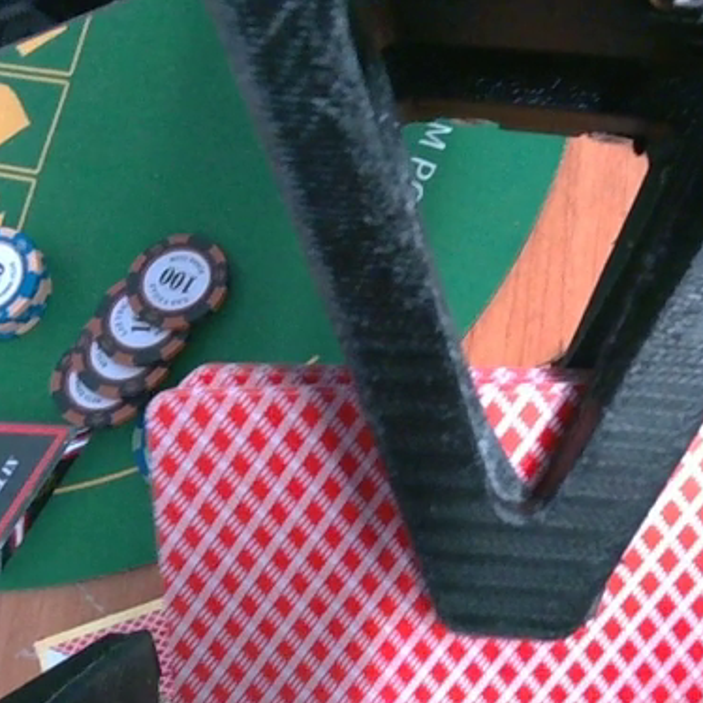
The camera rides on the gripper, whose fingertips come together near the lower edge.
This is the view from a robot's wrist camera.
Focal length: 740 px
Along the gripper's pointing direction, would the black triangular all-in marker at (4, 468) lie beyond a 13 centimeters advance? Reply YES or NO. YES.
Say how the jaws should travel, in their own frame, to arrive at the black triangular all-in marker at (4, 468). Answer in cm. Shift 16.6 centimeters to the left, 6.2 centimeters down and 16.9 centimeters forward.
